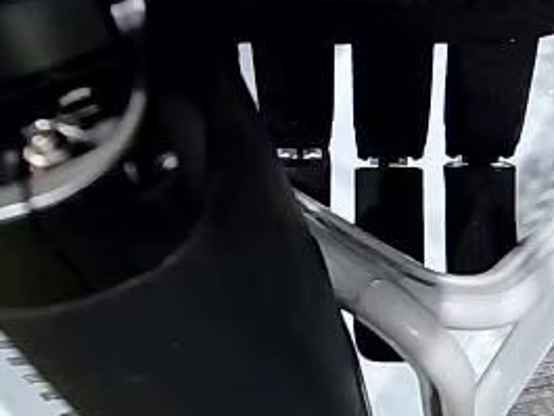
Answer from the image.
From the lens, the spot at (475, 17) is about 66 mm away.
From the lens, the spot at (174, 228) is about 56 mm away.
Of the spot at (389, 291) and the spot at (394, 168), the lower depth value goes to the spot at (389, 291).
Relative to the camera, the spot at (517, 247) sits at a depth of 116 mm.
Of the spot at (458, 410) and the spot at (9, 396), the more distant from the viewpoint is the spot at (9, 396).
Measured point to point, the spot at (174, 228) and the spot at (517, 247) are 81 mm apart.
